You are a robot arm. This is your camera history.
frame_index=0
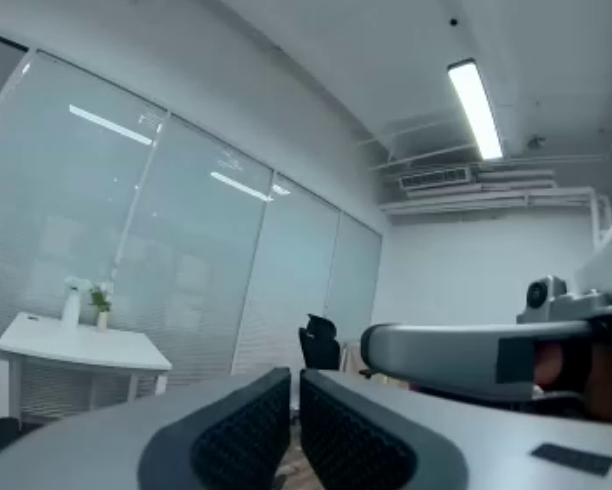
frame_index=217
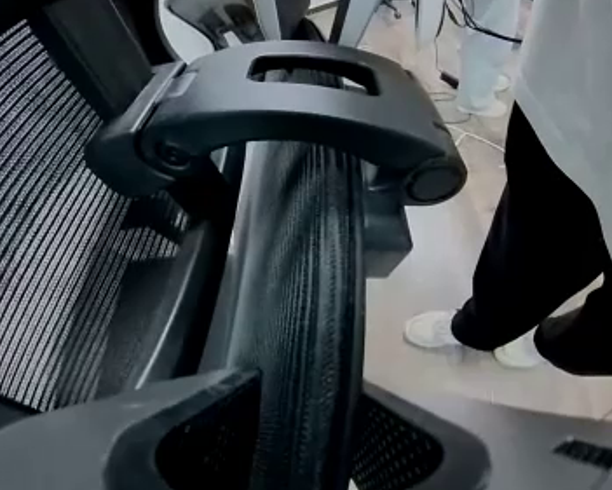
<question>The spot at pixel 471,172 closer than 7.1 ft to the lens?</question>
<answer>yes</answer>
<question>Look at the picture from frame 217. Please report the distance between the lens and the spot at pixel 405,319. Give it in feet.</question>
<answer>around 2.8 ft</answer>
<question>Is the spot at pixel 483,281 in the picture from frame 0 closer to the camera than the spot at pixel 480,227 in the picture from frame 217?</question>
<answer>no</answer>
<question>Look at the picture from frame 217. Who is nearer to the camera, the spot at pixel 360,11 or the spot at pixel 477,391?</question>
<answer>the spot at pixel 360,11</answer>
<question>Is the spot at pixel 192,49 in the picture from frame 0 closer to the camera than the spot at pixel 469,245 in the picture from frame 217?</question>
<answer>no</answer>
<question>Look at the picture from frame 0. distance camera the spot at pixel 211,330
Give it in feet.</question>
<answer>around 6.3 ft</answer>
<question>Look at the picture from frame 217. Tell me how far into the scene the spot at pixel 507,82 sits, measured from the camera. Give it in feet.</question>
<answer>around 4.0 ft</answer>
